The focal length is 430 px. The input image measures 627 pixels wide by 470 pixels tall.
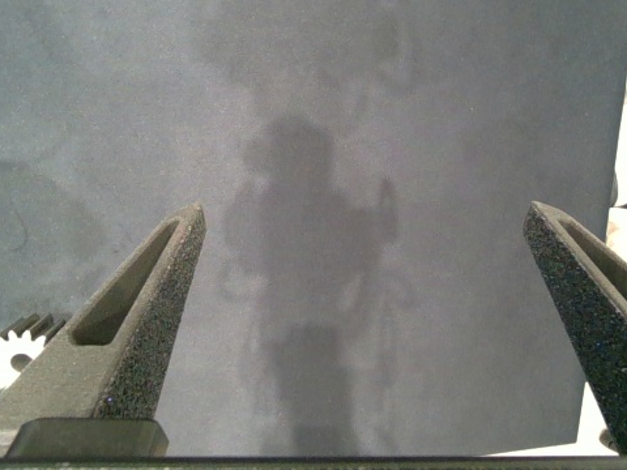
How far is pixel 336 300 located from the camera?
0.344 m

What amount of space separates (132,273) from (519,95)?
1.044 feet

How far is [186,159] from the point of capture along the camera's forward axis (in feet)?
1.009

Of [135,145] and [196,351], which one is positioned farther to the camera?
[196,351]

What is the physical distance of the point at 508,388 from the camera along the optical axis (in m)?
0.379

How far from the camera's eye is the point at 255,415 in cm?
36.2

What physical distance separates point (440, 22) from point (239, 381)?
0.318 metres

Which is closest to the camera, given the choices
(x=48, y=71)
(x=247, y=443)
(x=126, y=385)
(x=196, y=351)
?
(x=126, y=385)

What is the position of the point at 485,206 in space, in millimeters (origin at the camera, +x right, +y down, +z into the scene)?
(138, -23, 336)

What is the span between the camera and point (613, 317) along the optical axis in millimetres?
83

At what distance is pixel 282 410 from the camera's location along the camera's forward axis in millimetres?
363

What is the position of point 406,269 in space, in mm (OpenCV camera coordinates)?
(76, 28, 343)

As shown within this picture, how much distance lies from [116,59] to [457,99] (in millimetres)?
243

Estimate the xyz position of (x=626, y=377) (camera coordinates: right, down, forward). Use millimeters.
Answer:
(60, 28, 79)

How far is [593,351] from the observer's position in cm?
9.0

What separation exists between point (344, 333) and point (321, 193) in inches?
4.65

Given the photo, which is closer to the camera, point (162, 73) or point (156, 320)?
point (156, 320)

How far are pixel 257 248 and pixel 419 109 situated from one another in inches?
6.35

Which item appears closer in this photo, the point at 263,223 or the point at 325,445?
the point at 263,223

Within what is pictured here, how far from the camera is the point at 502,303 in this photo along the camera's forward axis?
0.358 metres

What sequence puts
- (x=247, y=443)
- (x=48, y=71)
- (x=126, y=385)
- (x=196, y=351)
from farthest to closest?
(x=247, y=443), (x=196, y=351), (x=48, y=71), (x=126, y=385)

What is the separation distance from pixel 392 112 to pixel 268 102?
9.1cm

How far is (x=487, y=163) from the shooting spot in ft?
1.076
